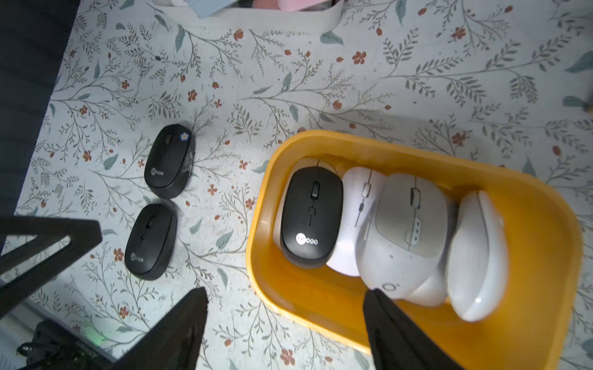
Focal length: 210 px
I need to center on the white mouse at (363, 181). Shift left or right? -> right
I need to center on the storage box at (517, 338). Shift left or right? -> right
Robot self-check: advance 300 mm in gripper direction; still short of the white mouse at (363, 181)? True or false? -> false
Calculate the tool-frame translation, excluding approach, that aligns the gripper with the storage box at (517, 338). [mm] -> 186 mm right, then 93 mm down
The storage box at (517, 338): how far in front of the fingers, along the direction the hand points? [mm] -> 36 mm
